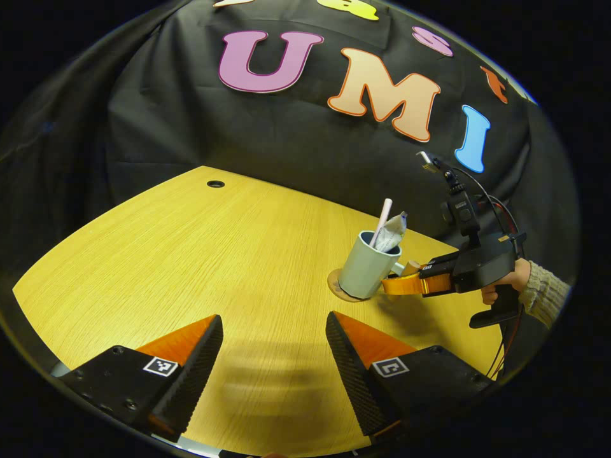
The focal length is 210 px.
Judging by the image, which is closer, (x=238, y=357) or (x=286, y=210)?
(x=238, y=357)

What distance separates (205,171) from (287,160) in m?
0.27

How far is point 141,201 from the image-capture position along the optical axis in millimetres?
342

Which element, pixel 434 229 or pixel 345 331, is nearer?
pixel 345 331

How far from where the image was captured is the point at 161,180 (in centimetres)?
54.5

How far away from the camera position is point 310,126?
50.4cm

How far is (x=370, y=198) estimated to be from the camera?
0.63 metres

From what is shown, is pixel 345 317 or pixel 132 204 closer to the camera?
pixel 345 317

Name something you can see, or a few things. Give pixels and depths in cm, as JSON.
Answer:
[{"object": "coaster", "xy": [340, 291], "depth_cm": 32.0}, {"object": "counter", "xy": [200, 254], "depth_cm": 28.9}, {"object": "cup", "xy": [369, 274], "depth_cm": 29.2}]

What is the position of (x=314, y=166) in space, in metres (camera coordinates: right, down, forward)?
(0.031, -0.209, 0.579)

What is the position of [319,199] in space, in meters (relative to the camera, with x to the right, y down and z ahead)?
(0.046, -0.105, 0.632)

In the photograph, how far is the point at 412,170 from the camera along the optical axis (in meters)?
0.56

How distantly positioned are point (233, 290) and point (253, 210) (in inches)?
9.88

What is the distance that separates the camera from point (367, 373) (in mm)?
71

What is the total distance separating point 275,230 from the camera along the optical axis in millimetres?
417

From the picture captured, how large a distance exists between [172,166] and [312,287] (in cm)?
59.8

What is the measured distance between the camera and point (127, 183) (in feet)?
1.66

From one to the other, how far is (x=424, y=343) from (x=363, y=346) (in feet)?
0.95
